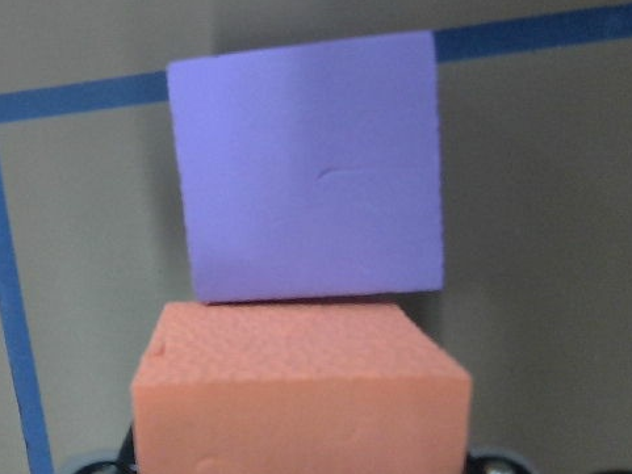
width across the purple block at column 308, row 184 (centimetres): 5.9
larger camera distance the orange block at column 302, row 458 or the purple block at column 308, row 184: purple block
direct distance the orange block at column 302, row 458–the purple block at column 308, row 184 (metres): 0.061
